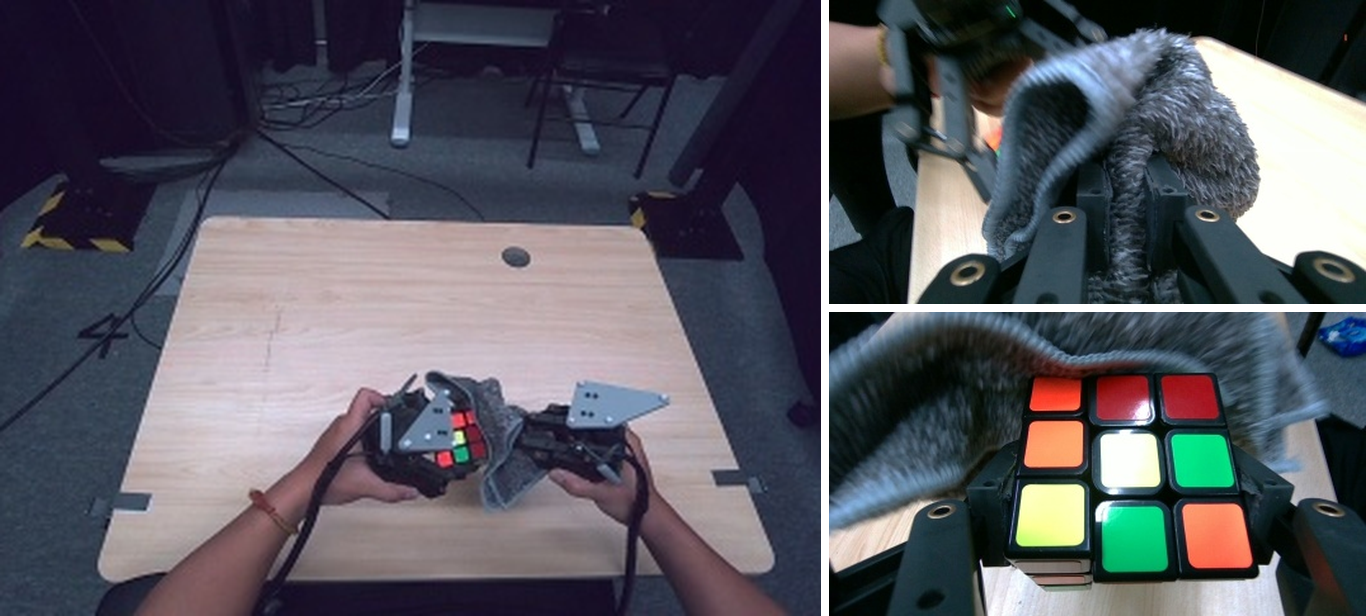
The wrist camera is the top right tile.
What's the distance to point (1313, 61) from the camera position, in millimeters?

1201mm

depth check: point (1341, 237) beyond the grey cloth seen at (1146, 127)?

yes

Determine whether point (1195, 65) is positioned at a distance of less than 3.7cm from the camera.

no

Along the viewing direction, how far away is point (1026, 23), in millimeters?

142mm

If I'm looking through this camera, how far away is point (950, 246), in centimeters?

22.8cm

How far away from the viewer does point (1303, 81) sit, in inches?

18.3in

